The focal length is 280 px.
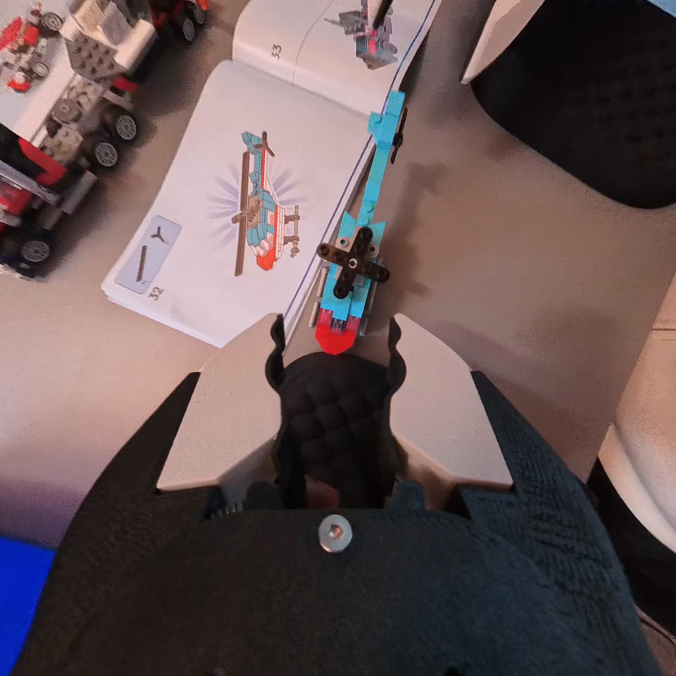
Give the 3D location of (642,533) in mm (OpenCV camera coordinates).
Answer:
(273, 175, 254)

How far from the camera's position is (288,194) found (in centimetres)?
20.4

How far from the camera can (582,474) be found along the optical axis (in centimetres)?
18.9

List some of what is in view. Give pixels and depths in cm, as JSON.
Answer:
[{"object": "open instruction booklet", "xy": [205, 205], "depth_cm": 20.4}, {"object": "table", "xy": [512, 256], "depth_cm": 20.3}, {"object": "turquoise lego helicopter", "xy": [351, 263], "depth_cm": 14.8}]

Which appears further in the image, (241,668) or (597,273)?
(597,273)

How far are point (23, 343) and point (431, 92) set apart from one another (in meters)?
0.343

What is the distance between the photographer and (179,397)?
82mm

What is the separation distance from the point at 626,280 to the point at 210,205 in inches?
11.88

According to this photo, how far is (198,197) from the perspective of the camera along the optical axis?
204mm

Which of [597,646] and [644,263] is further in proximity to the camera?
[644,263]

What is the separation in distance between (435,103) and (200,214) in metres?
0.194

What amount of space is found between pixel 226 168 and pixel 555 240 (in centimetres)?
24.3

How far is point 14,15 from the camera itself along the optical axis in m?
0.214

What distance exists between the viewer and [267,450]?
0.068 m

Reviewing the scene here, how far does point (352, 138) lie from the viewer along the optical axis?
208 mm

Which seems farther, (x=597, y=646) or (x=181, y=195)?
(x=181, y=195)

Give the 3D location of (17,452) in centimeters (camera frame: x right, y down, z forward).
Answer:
(-21.0, 7.5, 18.6)

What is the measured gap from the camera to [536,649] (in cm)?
3.8
